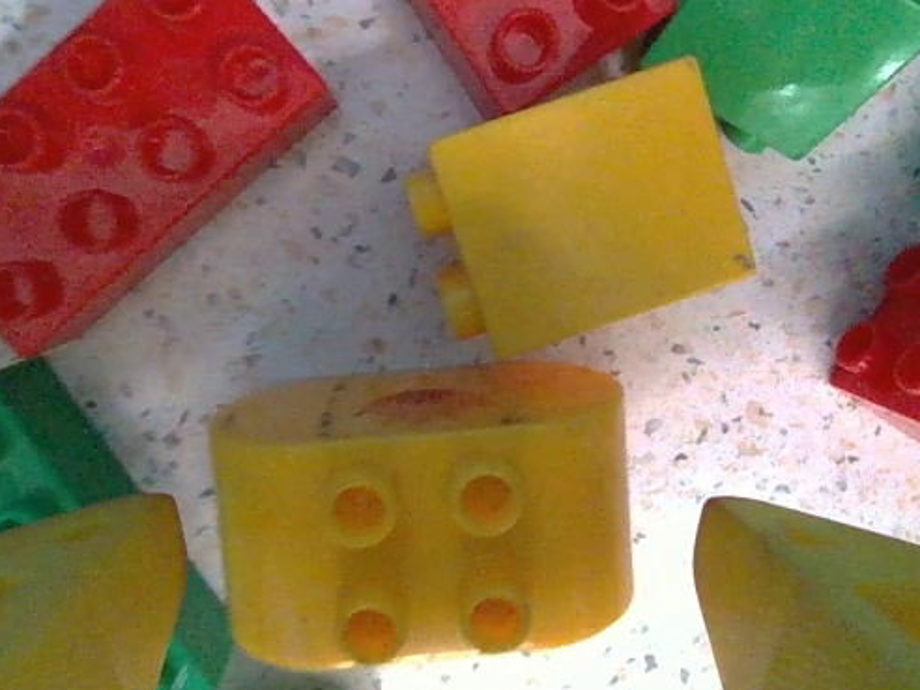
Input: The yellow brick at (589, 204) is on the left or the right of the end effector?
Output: right
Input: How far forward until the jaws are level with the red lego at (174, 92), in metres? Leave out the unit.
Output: 0.040
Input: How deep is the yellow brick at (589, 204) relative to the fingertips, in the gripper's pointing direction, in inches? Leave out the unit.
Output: 1.0
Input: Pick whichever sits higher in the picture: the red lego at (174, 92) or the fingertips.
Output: the red lego at (174, 92)
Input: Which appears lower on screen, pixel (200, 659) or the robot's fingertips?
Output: pixel (200, 659)
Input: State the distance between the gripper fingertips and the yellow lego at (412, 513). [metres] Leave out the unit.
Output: 0.004
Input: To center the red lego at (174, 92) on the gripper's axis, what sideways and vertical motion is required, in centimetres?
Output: left by 4.0, up by 4.7
